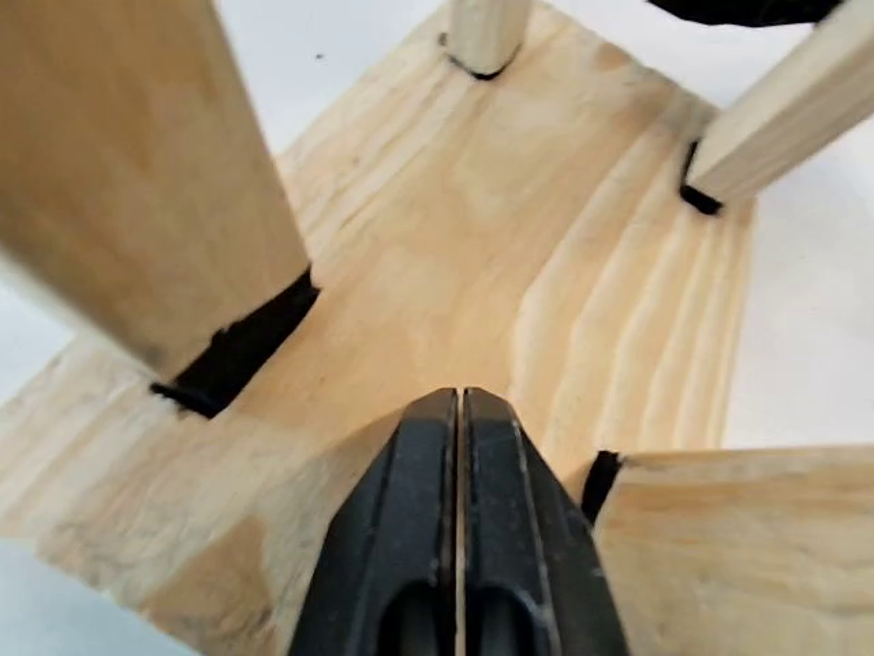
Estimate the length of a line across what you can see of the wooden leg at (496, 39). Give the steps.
Real span ≈ 2.6 cm
Edges: (448, 39), (522, 39)
Span in pixels = 522 - 448 = 74 px
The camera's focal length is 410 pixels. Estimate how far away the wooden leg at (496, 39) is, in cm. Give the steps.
Depth = focal length × real span / span in pixels = 410 × 2.6 / 74 = 14.4 cm
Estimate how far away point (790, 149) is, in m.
0.13
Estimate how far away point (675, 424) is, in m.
0.12
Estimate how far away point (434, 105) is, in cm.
13.0
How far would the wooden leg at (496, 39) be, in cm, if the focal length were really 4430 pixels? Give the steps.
Depth = focal length × real span / span in pixels = 4430 × 2.6 / 74 = 155.6 cm
